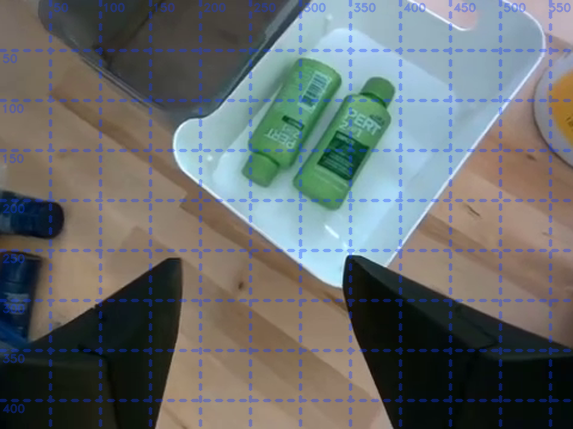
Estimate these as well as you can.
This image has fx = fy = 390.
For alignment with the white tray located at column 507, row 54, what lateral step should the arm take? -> Right 15.6 cm.
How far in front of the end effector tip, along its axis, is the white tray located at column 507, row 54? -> 16.0 cm.
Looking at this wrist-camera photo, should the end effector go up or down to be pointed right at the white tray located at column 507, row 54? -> Up.
